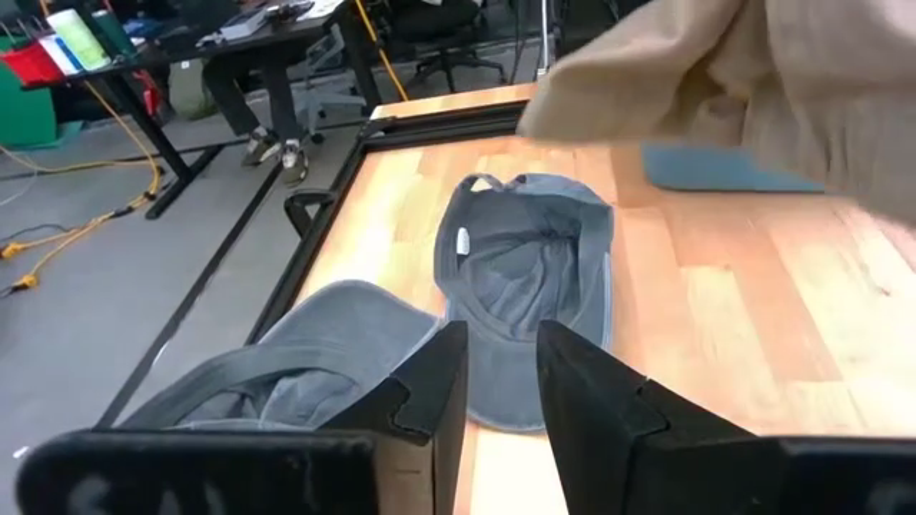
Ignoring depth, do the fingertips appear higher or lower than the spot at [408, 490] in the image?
Higher
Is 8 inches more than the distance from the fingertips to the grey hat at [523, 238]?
No
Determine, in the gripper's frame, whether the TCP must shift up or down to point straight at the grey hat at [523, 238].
Down
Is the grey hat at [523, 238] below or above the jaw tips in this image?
Above
